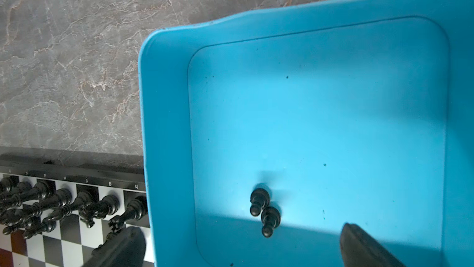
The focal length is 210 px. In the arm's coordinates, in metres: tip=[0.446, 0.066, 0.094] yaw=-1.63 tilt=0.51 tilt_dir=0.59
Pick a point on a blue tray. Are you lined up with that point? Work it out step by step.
Blue tray: pixel (365, 104)
Spot straight below the gripper: (271, 176)
Offset right in the image ≈ 0.065 m
Offset up in the image ≈ 0.054 m
Image right, in the arm's axes = (cos(yaw), sin(yaw)) = (cos(-1.63), sin(-1.63)) = (-0.059, -0.998)
Image up, in the arm's axes = (-sin(yaw), cos(yaw)) = (0.998, -0.059)
Move = offset right × image right + offset up × image up = 0.065 × (-0.059, -0.998) + 0.054 × (0.998, -0.059) = (0.050, -0.068) m
Target = tip + move = (0.446, 0.066) + (0.050, -0.068) = (0.496, -0.002) m
Distance to move = √(0.050² + (-0.068)²) = 0.084 m
Lined up (within 0.02 m)? 0.084 ≥ 0.02, so no
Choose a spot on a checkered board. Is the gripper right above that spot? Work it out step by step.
Checkered board: pixel (39, 260)
Spot straight below the gripper: (271, 176)
Offset right in the image ≈ -0.275 m
Offset up in the image ≈ -0.122 m
Image right, in the arm's axes = (cos(yaw), sin(yaw)) = (cos(-1.63), sin(-1.63)) = (-0.059, -0.998)
Image up, in the arm's axes = (-sin(yaw), cos(yaw)) = (0.998, -0.059)
Move = offset right × image right + offset up × image up = -0.275 × (-0.059, -0.998) + (-0.122) × (0.998, -0.059) = (-0.106, 0.282) m
Target = tip + move = (0.446, 0.066) + (-0.106, 0.282) = (0.340, 0.348) m
Distance to move = √((-0.106)² + 0.282²) = 0.301 m
Lined up (within 0.02 m)? 0.301 ≥ 0.02, so no
